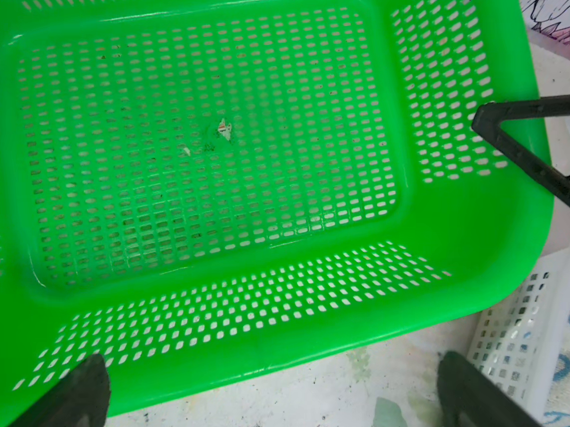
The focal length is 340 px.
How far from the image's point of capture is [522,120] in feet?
0.665

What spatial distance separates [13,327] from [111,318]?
0.186 feet

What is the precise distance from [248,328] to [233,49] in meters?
0.202

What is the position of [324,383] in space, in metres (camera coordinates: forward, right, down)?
(0.300, 0.033, 0.134)

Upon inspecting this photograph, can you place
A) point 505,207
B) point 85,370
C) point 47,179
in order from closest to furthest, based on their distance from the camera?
point 85,370, point 505,207, point 47,179

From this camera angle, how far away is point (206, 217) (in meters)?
0.259

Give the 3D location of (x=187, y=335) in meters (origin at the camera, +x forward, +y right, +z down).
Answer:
(0.195, -0.056, 0.064)

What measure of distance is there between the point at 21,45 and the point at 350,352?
1.165 feet

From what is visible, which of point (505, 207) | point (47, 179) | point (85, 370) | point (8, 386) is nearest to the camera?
point (85, 370)

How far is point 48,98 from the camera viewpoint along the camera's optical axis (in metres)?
0.244

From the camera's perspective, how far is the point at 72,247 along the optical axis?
0.244 m

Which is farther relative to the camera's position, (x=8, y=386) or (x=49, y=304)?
(x=49, y=304)

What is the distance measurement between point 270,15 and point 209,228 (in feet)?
0.576

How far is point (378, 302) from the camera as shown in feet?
0.682

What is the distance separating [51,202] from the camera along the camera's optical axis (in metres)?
0.242

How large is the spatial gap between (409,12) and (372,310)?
21.8 cm

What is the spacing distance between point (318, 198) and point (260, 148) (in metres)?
0.061

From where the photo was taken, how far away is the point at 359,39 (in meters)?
0.287

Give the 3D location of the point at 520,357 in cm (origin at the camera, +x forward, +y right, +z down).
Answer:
(25.9, 17.1, 9.6)

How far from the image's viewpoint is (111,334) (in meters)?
0.205

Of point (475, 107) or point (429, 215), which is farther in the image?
point (429, 215)

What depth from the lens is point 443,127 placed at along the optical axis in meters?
0.252

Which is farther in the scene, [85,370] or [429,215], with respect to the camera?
[429,215]
